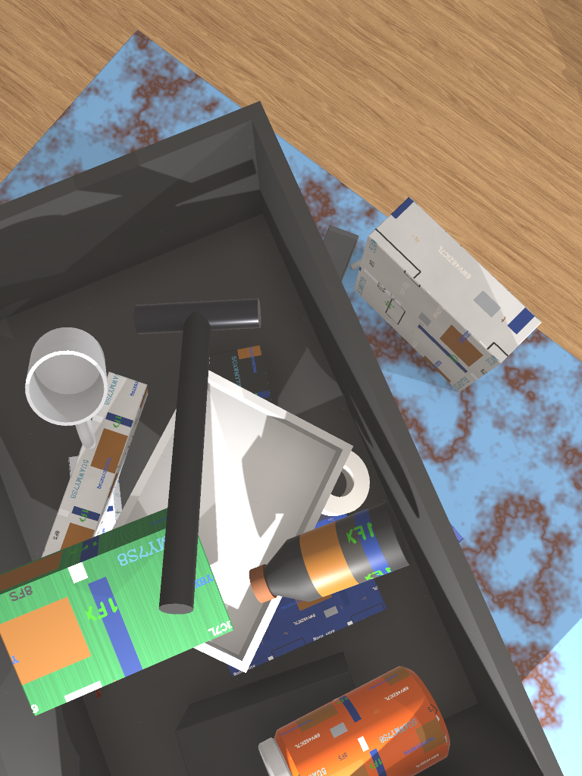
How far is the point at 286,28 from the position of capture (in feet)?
5.685

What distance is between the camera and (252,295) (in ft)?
2.860

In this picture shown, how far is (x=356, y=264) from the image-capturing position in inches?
34.31

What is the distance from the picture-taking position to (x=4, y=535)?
78.6 cm

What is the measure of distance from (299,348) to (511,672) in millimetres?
402

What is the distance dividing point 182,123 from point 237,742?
0.660m

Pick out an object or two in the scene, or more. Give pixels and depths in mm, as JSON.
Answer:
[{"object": "box", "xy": [440, 297], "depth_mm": 691}]

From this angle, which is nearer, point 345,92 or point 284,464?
point 284,464

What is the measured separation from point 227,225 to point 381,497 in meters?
0.345

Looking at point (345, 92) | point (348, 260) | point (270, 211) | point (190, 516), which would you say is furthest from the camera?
point (345, 92)

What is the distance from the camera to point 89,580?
59.5cm

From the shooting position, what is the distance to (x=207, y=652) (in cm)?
67.1

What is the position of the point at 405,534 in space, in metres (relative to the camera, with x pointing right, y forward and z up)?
(0.120, 0.823, -0.154)

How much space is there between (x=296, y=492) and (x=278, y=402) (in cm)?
15.0

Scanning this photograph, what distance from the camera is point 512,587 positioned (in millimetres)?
826

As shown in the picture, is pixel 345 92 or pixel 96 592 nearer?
pixel 96 592

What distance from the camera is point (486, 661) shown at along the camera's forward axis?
639 millimetres

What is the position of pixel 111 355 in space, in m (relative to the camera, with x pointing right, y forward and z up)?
(-0.197, 0.863, 0.035)
